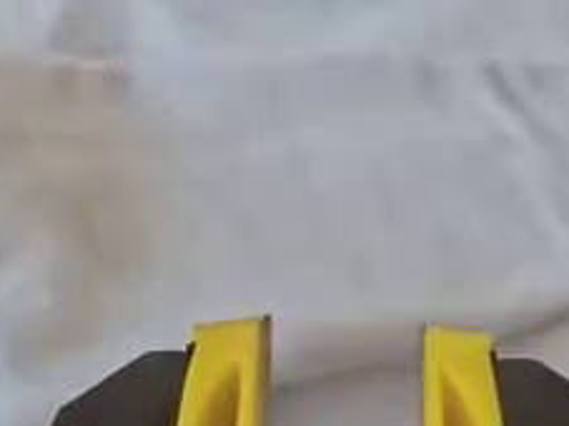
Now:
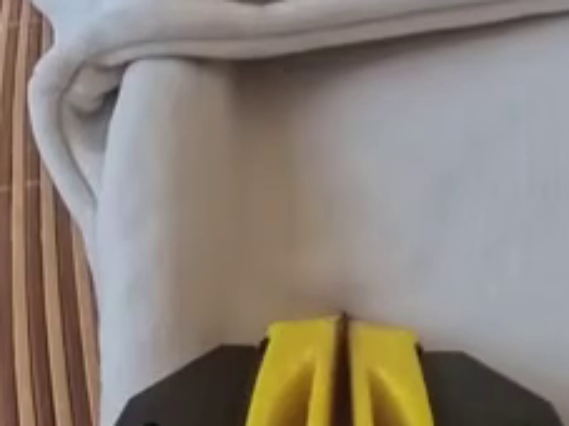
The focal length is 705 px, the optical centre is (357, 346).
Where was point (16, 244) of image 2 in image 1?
out of view
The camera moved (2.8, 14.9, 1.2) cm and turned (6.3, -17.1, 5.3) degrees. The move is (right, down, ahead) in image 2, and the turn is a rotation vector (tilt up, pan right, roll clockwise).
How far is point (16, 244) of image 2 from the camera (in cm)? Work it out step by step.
Same point in image 1: out of view, so can't triangulate
Depth by eye ≈ 18.1 cm
